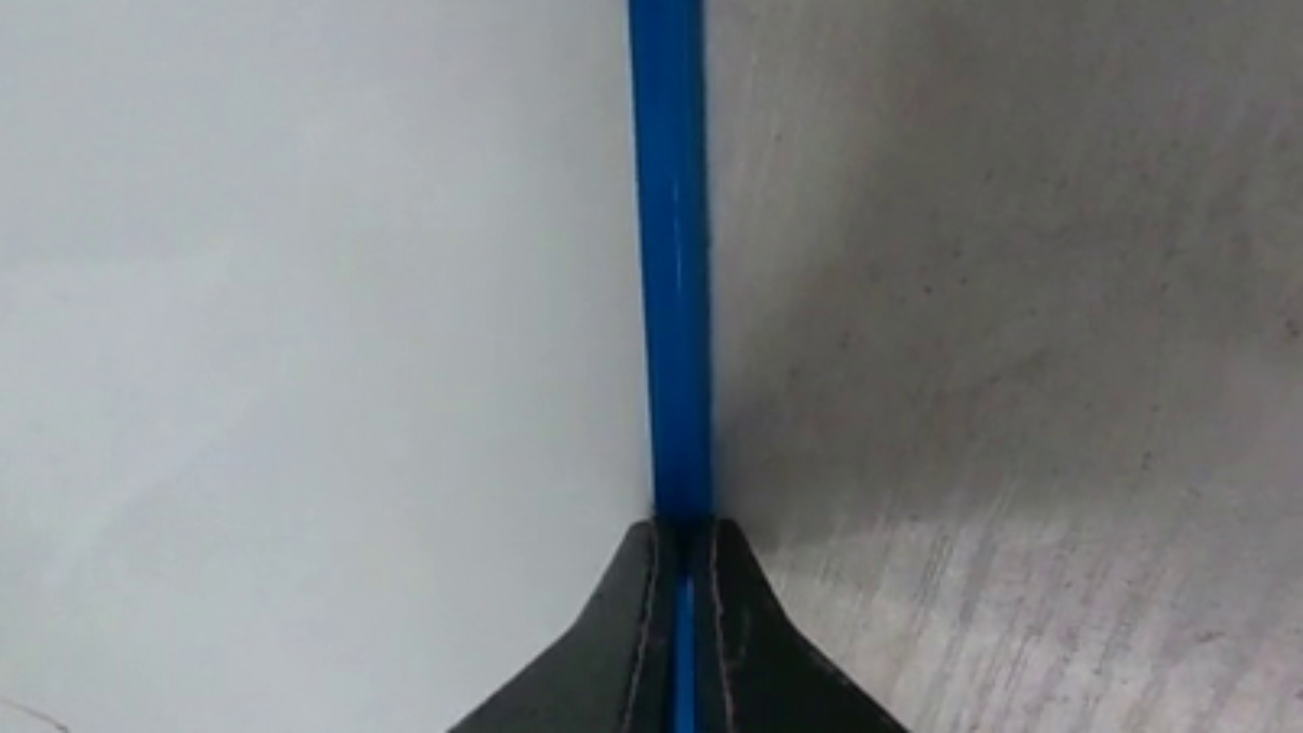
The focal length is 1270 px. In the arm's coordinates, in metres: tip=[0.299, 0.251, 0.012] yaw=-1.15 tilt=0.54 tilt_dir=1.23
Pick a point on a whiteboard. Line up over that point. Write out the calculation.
Whiteboard: pixel (144, 11)
Where the gripper would land: (703, 529)
Offset right in the image ≈ -0.073 m
Offset up in the image ≈ 0.056 m
Image right, in the arm's axes = (cos(yaw), sin(yaw)) = (cos(-1.15), sin(-1.15)) = (0.408, -0.913)
Image up, in the arm's axes = (-sin(yaw), cos(yaw)) = (0.913, 0.408)
Move = offset right · image right + offset up · image up = -0.073 · (0.408, -0.913) + 0.056 · (0.913, 0.408) = (0.021, 0.089) m
Target = tip + move = (0.299, 0.251) + (0.021, 0.089) = (0.320, 0.340) m
Length of the move = √(0.021² + 0.089²) = 0.091 m
Lined up before the move (within 0.02 m)? 0.091 ≥ 0.02, so no
